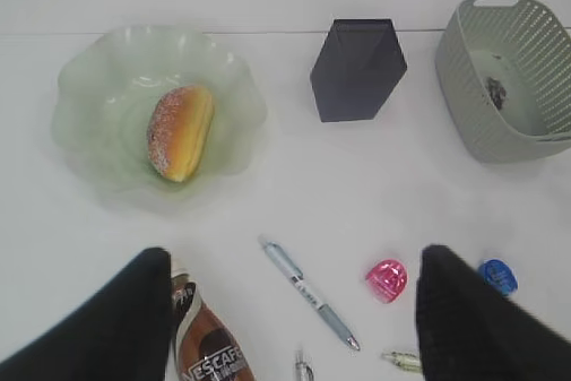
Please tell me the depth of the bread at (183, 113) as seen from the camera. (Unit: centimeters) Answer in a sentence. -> The distance from the camera to the bread at (183, 113) is 58.0 cm.
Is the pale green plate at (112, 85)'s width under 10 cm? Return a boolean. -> False
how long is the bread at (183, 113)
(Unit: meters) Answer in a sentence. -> The span of the bread at (183, 113) along its longest direction is 0.105 m.
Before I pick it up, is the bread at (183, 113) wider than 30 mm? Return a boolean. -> True
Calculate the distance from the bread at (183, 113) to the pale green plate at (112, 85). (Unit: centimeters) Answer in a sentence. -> A string stretched from the bread at (183, 113) to the pale green plate at (112, 85) would measure 10.7 cm.
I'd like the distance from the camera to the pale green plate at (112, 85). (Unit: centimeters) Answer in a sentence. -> The camera sees the pale green plate at (112, 85) at a depth of 62.9 cm.
